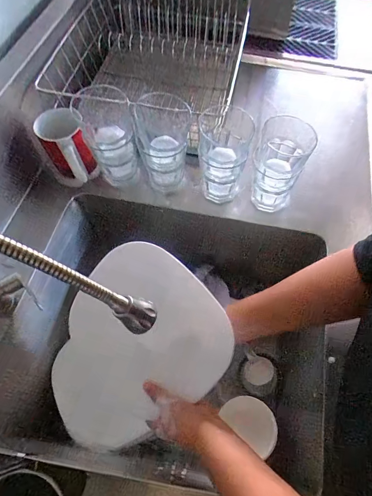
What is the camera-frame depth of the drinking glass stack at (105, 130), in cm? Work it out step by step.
Opposite edges: (92, 84), (135, 183)
True span across the line of sight ~ 19.9 cm
Span in pixels = sqrt((135 - 92)**2 + (183 - 84)**2) = 108 px
Focal length ~ 290 px
Depth = focal length * true span / span in pixels = 290 * 19.9 / 108 = 53.4 cm
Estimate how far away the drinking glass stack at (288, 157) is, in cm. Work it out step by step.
Opposite edges: (298, 118), (254, 207)
True span across the line of sight ~ 18.0 cm
Span in pixels = sqrt((298 - 254)**2 + (207 - 118)**2) = 99 px
Depth = focal length * true span / span in pixels = 290 * 18.0 / 99 = 52.7 cm
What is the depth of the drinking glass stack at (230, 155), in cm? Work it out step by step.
Opposite edges: (224, 106), (224, 203)
True span across the line of sight ~ 18.3 cm
Span in pixels = 203 - 106 = 97 px
Depth = focal length * true span / span in pixels = 290 * 18.3 / 97 = 54.7 cm
